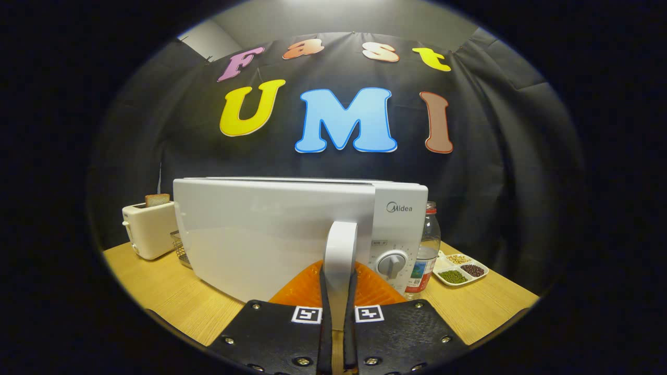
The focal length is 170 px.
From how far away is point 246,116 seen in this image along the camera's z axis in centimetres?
55.0

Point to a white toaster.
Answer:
(148, 229)

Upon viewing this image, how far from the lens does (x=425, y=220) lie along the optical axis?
0.726 ft

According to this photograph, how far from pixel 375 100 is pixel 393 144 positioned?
0.200m

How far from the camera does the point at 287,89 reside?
541 mm

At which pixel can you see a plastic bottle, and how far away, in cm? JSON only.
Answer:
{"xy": [424, 250], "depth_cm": 21.5}

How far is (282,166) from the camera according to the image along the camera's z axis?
0.563 meters

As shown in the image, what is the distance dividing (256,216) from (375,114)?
0.548m

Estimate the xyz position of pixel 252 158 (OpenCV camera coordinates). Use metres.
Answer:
(-0.316, -0.154, 0.563)

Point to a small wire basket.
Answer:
(181, 249)

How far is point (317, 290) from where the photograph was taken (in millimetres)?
91

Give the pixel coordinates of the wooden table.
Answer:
[156, 291]

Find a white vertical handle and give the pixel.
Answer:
(340, 250)

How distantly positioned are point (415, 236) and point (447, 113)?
65.8 centimetres

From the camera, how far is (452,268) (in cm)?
30.3

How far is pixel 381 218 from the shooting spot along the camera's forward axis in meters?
0.177

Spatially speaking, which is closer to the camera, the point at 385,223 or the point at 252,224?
the point at 252,224

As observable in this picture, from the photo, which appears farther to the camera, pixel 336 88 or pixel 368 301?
pixel 336 88

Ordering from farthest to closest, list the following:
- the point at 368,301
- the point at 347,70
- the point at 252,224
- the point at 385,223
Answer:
the point at 347,70
the point at 385,223
the point at 252,224
the point at 368,301

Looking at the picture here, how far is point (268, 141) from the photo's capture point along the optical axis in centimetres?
55.5

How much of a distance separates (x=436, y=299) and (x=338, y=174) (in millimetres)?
485

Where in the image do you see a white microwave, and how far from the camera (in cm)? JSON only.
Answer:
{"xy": [271, 234], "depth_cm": 15.0}

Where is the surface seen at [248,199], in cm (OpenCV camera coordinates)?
(-8.6, 0.6, 14.9)
